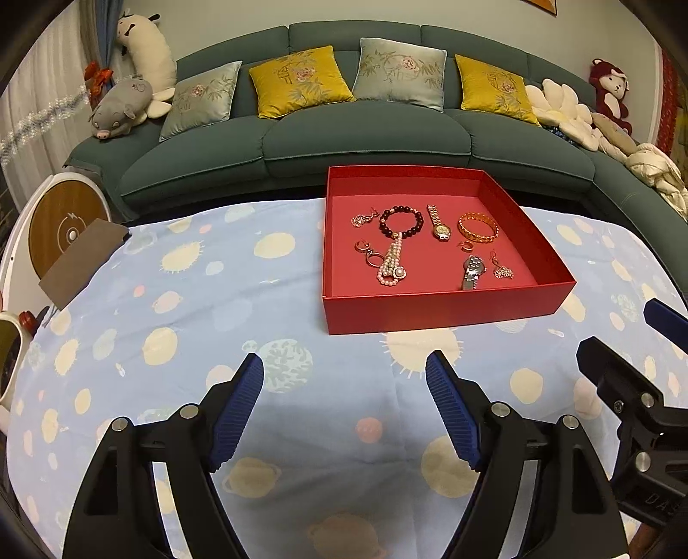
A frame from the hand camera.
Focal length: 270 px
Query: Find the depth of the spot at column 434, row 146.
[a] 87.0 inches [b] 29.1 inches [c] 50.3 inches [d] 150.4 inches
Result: [b]
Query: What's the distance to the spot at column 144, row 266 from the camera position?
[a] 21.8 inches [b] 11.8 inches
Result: [b]
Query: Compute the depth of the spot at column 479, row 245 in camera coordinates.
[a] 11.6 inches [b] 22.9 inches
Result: [a]
